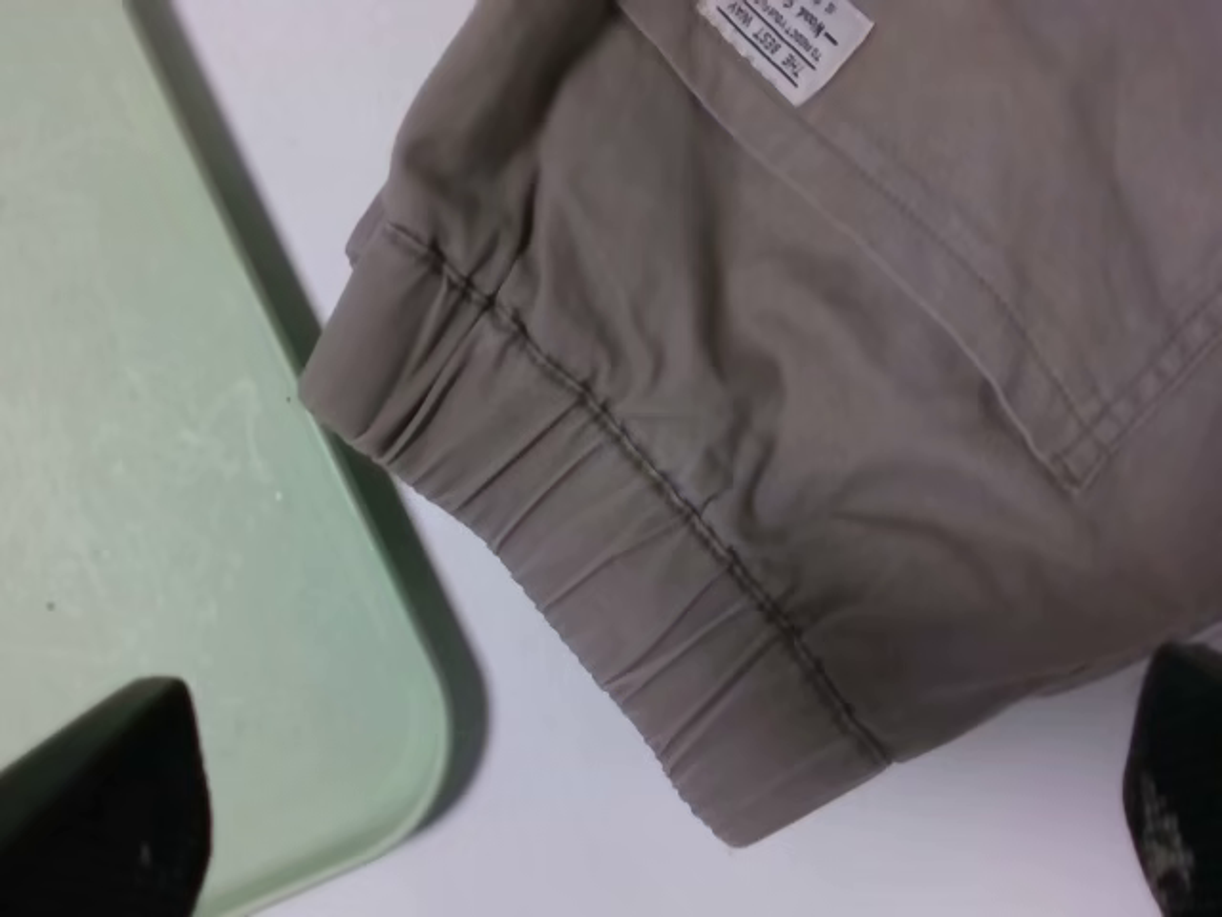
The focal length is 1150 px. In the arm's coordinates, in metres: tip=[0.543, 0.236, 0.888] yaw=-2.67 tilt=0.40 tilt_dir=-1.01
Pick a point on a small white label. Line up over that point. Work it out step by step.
Small white label: at (795, 39)
Where the gripper would land: (656, 598)
Offset right in the picture ≈ 0.030 m
Offset up in the picture ≈ 0.121 m
Picture right, in the arm's axes = (cos(yaw), sin(yaw)) = (cos(-2.67), sin(-2.67)) = (-0.891, -0.454)
Picture up, in the arm's axes = (-sin(yaw), cos(yaw)) = (0.454, -0.891)
Move = offset right × picture right + offset up × picture up = 0.030 × (-0.891, -0.454) + 0.121 × (0.454, -0.891) = (0.028, -0.121) m
Goal = tip + move = (0.543, 0.236) + (0.028, -0.121) = (0.571, 0.115) m
Distance to move = √(0.028² + (-0.121)²) = 0.124 m
Lined up to begin with (within 0.02 m)? 0.124 ≥ 0.02, so no
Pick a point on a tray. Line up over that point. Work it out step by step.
Tray: at (188, 533)
Where the gripper would land: (656, 598)
Offset right in the picture ≈ -0.116 m
Offset up in the picture ≈ 0.012 m
Picture right, in the arm's axes = (cos(yaw), sin(yaw)) = (cos(-2.67), sin(-2.67)) = (-0.891, -0.454)
Picture up, in the arm's axes = (-sin(yaw), cos(yaw)) = (0.454, -0.891)
Move = offset right × picture right + offset up × picture up = -0.116 × (-0.891, -0.454) + 0.012 × (0.454, -0.891) = (0.109, 0.042) m
Goal = tip + move = (0.543, 0.236) + (0.109, 0.042) = (0.652, 0.278) m
Distance to move = √(0.109² + 0.042²) = 0.117 m
Lined up to begin with (within 0.02 m)? 0.117 ≥ 0.02, so no
